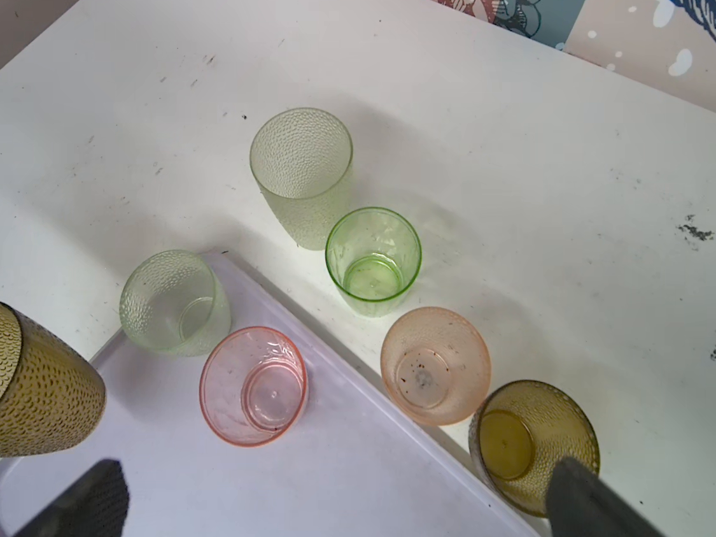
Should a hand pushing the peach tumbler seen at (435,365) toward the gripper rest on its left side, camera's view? No.
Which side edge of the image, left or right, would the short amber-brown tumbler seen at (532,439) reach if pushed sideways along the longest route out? Left.
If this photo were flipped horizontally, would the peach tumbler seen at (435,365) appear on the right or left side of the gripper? Left.
